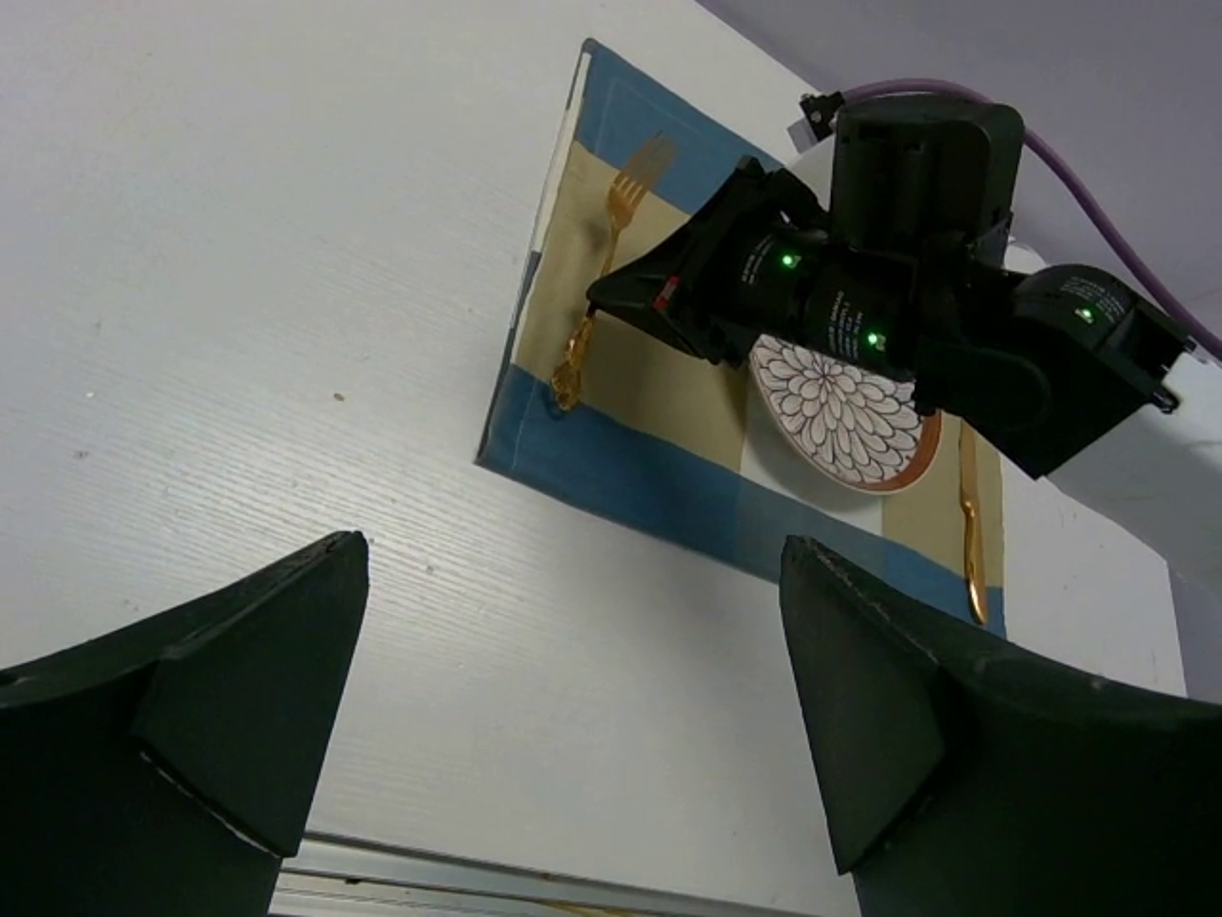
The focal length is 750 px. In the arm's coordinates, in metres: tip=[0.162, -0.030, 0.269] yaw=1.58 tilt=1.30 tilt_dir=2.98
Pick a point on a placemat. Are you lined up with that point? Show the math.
Placemat: pixel (673, 449)
Where the gripper would land if it went straight down: (305, 665)
Error right in the image ≈ 0.212 m
Error up in the image ≈ 0.151 m
Image right, in the arm's axes = (cos(yaw), sin(yaw)) = (cos(1.58), sin(1.58)) = (-0.009, 1.000)
Image up, in the arm's axes = (-sin(yaw), cos(yaw)) = (-1.000, -0.009)
Move = error right · image right + error up · image up = 0.212 · (-0.009, 1.000) + 0.151 · (-1.000, -0.009) = (-0.153, 0.211) m
Target = tip + move = (0.162, -0.030) + (-0.153, 0.211) = (0.009, 0.181) m
Length of the move = √((-0.153)² + 0.211²) = 0.261 m
Lined up (within 0.02 m)? 0.261 ≥ 0.02, so no
